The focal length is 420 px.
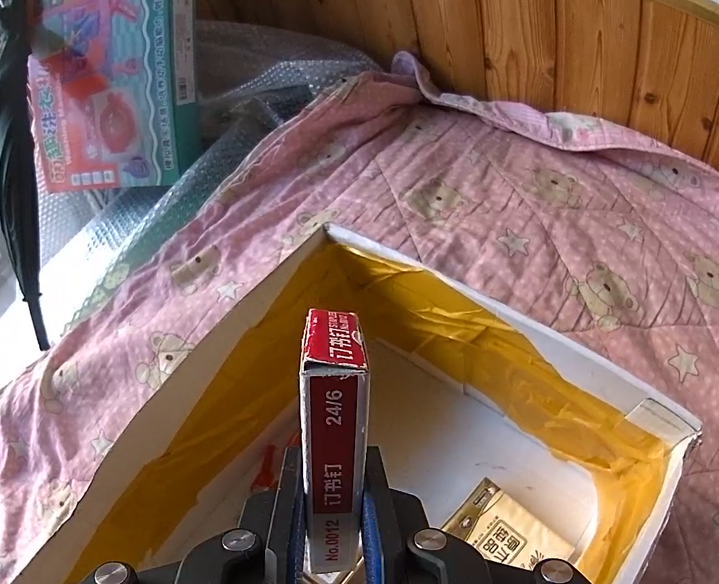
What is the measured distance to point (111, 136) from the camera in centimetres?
49.2

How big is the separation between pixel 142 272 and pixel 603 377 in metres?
0.45

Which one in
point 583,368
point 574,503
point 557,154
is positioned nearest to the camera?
point 583,368

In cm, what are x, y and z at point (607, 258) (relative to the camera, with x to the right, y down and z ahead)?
(21.7, -3.7, 31.8)

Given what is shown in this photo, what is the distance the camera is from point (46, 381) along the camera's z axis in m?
0.33

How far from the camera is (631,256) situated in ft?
1.03

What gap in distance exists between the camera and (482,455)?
0.25m

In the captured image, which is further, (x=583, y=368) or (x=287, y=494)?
(x=583, y=368)

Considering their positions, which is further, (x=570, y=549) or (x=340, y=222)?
(x=340, y=222)

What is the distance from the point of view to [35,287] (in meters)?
0.41

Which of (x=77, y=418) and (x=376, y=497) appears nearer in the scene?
(x=376, y=497)

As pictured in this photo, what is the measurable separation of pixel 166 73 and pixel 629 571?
2.026ft

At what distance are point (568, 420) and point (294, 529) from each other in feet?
0.60

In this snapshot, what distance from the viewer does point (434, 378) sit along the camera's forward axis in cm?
29.1

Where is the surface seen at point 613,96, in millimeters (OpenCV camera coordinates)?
(275, -222, 354)

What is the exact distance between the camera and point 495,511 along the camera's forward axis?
0.21 meters

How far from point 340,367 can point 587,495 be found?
0.760ft

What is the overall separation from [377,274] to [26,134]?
52.3 centimetres

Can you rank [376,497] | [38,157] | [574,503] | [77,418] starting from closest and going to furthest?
[376,497]
[574,503]
[77,418]
[38,157]

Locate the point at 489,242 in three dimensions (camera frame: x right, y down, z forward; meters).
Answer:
(0.111, -0.045, 0.343)

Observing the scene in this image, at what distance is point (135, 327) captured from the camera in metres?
0.36

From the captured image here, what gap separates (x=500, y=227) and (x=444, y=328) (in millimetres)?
166

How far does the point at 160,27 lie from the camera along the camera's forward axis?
1.333ft
